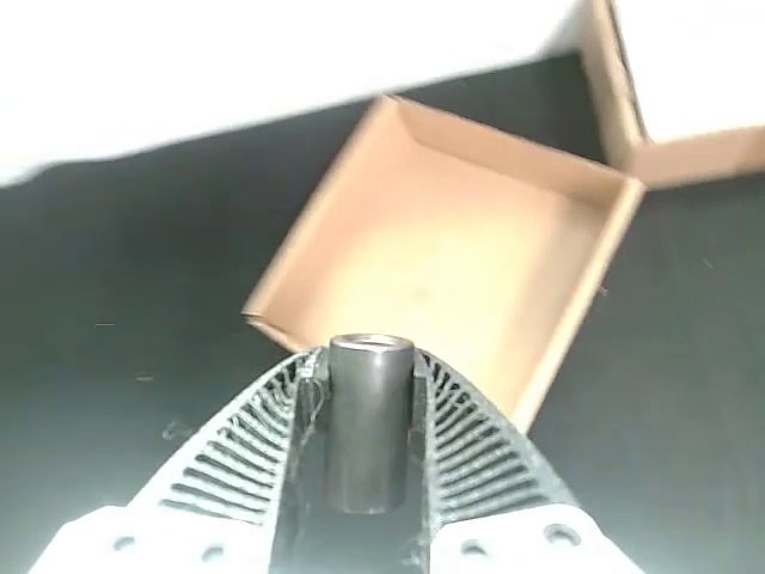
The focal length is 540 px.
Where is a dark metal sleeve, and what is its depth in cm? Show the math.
Pixel: (367, 423)
Edge pixels: (330, 424), (411, 424)
Span in the image = 411 - 330 = 81 px
True span: about 1.9 cm
Distance = focal length * true span / span in the image = 540 * 1.9 / 81 = 12.7 cm
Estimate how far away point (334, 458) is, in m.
0.124
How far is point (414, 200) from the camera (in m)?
0.337
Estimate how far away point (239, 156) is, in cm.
39.5
